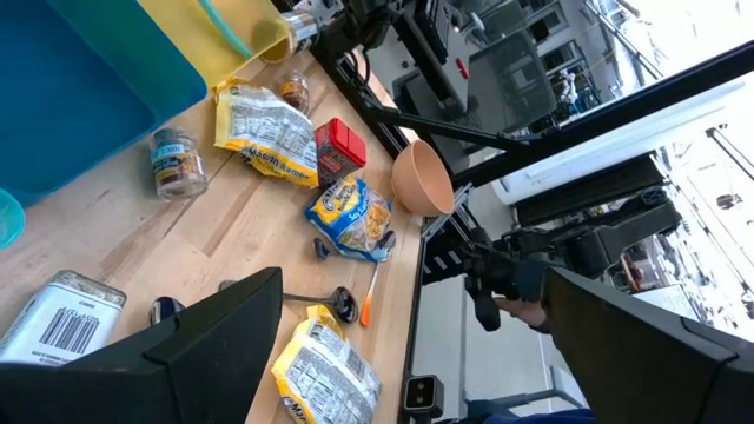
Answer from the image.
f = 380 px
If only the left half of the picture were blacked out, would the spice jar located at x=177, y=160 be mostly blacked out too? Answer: Yes.
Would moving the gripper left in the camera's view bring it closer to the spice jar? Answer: Yes.
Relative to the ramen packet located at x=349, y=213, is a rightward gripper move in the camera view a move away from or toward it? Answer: Away from.
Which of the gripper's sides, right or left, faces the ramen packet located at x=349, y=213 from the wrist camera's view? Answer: Left.
